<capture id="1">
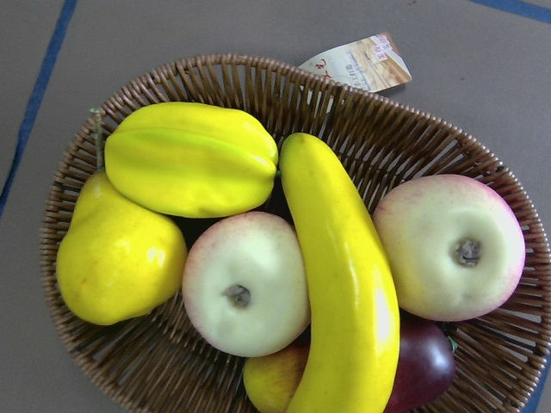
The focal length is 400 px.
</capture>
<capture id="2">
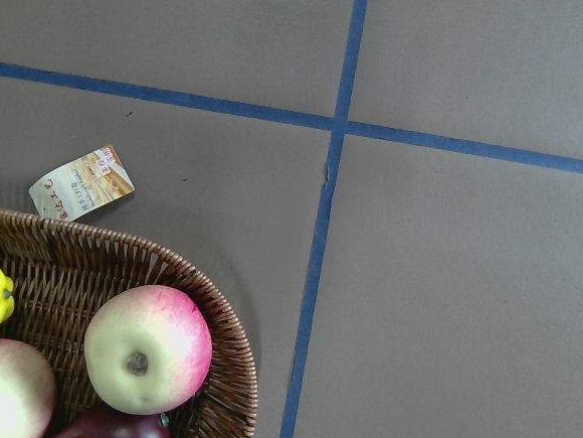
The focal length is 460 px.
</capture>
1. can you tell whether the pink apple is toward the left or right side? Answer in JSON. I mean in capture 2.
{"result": "left"}
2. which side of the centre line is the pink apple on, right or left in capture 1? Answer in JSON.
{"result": "right"}
